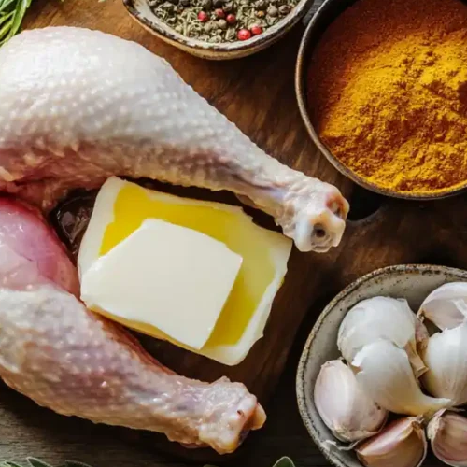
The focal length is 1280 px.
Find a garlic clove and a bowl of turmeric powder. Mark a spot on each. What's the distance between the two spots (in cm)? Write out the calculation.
Garlic clove: at (392, 380), depth ≈ 46.3 cm
Bowl of turmeric powder: at (415, 80), depth ≈ 46.6 cm
Gap in the image plane ≈ 10.9 cm
Depth gap = 46.6 - 46.3 = 0.3 cm
Distance = sqrt(gap in the image plane^2 + depth gap^2) = sqrt(10.9^2 + 0.3^2) = 10.9 cm
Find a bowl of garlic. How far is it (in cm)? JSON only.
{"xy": [424, 381], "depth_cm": 47.3}
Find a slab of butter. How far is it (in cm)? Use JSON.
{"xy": [215, 224], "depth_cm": 48.1}
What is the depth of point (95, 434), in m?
0.50
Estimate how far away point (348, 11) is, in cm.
48.2
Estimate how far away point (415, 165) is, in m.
0.47
